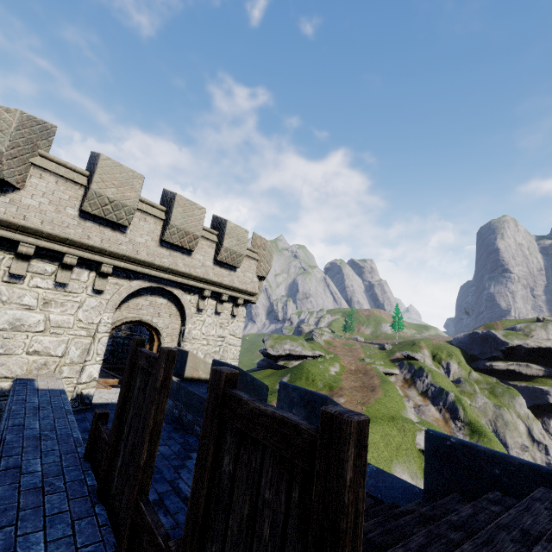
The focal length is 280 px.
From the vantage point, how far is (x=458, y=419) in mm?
39562

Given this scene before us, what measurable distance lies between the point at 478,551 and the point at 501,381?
76.1 metres

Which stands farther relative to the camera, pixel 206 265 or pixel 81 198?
pixel 206 265

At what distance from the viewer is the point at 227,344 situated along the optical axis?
516 inches

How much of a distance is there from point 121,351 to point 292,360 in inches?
1784

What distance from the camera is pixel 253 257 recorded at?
45.2 feet

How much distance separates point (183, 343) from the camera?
36.6 ft

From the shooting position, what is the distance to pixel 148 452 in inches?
95.1

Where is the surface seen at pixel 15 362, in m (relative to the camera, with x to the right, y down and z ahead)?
(-6.99, 2.33, 7.41)

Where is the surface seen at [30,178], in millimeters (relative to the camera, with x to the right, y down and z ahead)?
(-6553, -2614, 7371)

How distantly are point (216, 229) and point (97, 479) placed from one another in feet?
33.1

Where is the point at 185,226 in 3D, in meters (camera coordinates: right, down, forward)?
(-3.41, -1.86, 10.35)

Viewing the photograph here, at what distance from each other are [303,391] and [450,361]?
67824 mm

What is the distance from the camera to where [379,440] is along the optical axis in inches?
1158

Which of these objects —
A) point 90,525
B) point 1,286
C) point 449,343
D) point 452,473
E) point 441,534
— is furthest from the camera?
point 449,343

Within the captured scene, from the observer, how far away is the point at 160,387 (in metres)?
2.52

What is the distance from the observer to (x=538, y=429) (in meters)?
45.2

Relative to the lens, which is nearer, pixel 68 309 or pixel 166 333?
pixel 68 309

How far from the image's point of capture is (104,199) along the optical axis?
8320 millimetres

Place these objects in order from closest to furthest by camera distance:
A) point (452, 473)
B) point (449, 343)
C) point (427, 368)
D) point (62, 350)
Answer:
1. point (452, 473)
2. point (62, 350)
3. point (427, 368)
4. point (449, 343)

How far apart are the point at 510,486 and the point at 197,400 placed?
6.83 meters

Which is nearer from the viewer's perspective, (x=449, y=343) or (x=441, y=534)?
(x=441, y=534)

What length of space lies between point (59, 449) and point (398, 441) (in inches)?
1350
